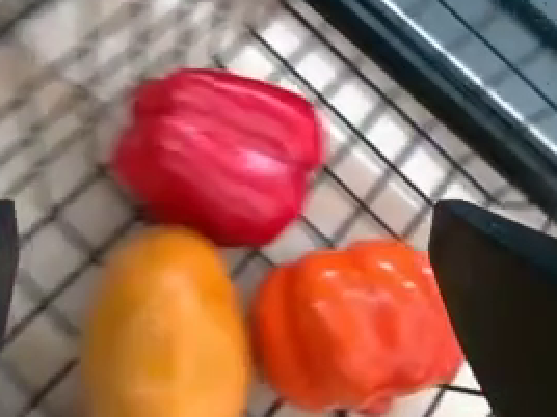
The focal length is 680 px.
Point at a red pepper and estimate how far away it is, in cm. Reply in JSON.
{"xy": [219, 148], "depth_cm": 25.9}
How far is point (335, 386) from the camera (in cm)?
23.3
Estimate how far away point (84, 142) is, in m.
0.314
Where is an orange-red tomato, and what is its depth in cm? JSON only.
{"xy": [354, 332], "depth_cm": 23.3}
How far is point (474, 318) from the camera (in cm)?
9.5
